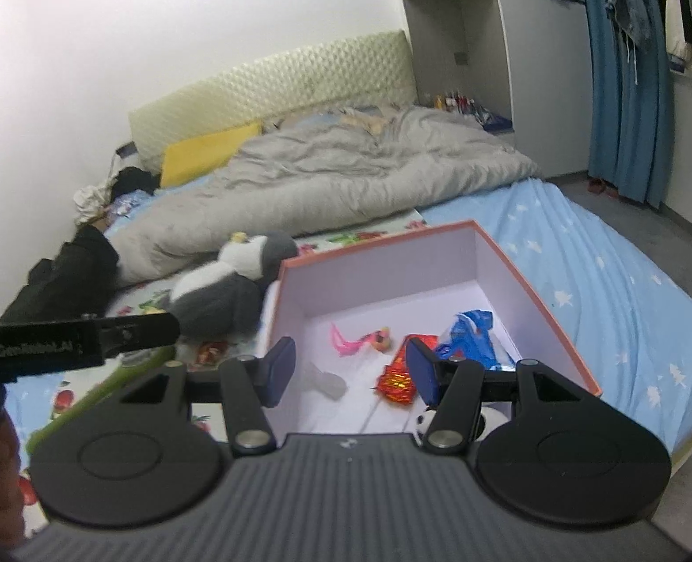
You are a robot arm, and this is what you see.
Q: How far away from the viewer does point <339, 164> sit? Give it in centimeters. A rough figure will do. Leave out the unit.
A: 91
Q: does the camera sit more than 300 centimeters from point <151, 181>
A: no
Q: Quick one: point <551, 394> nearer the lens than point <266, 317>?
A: yes
